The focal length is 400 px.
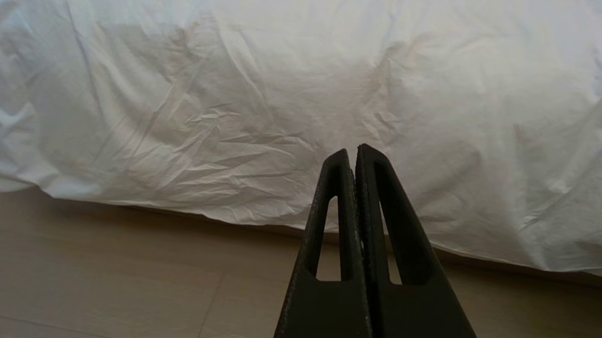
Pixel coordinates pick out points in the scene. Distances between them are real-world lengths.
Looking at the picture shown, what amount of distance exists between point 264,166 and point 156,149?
19.1 cm

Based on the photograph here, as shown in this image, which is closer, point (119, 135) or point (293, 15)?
point (293, 15)

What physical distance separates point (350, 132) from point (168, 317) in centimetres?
56.7

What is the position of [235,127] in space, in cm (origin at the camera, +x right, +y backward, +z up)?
(-10.6, -66.2, 6.8)

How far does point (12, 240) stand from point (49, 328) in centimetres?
28.8

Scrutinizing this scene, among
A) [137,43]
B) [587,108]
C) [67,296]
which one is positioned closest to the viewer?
[587,108]

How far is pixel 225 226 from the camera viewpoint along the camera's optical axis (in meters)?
1.036

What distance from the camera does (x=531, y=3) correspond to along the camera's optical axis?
0.616 meters

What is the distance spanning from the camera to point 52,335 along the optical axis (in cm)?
82.5

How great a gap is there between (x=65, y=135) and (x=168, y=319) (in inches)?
16.55

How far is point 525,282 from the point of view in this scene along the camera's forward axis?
0.924 m

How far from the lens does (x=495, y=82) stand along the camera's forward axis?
559mm

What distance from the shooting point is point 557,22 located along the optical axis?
1.933 feet

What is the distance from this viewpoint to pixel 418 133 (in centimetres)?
59.5

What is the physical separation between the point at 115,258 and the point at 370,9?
789mm

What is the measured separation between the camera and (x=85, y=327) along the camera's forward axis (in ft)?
2.744

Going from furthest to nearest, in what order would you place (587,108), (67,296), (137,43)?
(67,296) → (137,43) → (587,108)

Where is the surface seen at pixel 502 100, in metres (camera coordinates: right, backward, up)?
(0.285, -0.557, 0.096)

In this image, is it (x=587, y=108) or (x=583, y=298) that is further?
(x=583, y=298)

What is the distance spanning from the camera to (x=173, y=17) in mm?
638

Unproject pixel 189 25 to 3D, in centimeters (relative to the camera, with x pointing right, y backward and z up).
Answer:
(-17.1, -63.2, 22.1)

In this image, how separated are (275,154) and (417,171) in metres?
0.230
